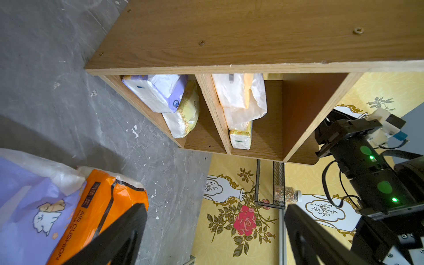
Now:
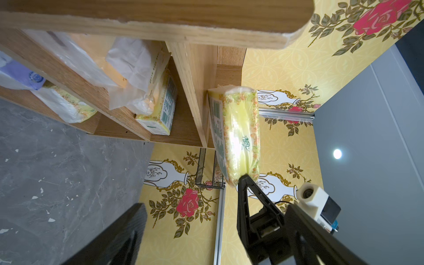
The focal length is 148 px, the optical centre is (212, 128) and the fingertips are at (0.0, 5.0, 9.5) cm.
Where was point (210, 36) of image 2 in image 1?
[395, 66]
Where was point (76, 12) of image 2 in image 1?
[288, 61]
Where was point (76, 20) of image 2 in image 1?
[287, 65]
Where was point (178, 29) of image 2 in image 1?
[370, 64]
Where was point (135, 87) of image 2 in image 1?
[256, 107]
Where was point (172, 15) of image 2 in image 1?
[364, 55]
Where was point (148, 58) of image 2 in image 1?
[263, 84]
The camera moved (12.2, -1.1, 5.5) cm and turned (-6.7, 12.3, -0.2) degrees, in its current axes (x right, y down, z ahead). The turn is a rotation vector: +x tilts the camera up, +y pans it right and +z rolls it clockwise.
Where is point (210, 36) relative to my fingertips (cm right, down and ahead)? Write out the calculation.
Same point in image 1: (395, 66)
Lens distortion: small
With the camera's turn undone = (395, 66) rotated by (6.7, -12.3, 0.2) degrees = (337, 60)
Shift in x = 337 - 210 = 127 px
Pixels from centre = 337 - 212 = 125 px
Depth = (focal length * move right - pixels from centre * move ahead) / shift = (148 * 12.2 - 125 * 5.5) / 127 = (1805.6 - 687.5) / 127 = 1118.1 / 127 = 8.8 cm
Right of the camera ≈ -0.2 cm
Down from the camera ≈ -5.1 cm
Offset = (right, down, depth) - fingertips = (-0.2, -5.1, 8.8) - (0.0, 5.0, 9.5) = (-0.2, -10.1, -0.7) cm
Between the fingers? no
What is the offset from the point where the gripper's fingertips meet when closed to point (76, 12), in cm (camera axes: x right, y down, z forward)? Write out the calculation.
Same point in image 1: (288, 61)
Lens distortion: small
With the camera's turn undone = (288, 61) rotated by (6.7, -12.3, 0.2) degrees = (255, 46)
Shift in x = 255 - 76 = 179 px
Pixels from centre = 255 - 212 = 43 px
Depth = (focal length * move right - pixels from centre * move ahead) / shift = (148 * 12.2 - 43 * 5.5) / 179 = (1805.6 - 236.5) / 179 = 1569.1 / 179 = 8.8 cm
Right of the camera ≈ -8.1 cm
Down from the camera ≈ -6.4 cm
Offset = (right, down, depth) - fingertips = (-8.1, -6.4, 8.8) - (0.0, 5.0, 9.5) = (-8.1, -11.4, -0.7) cm
Between the fingers? no
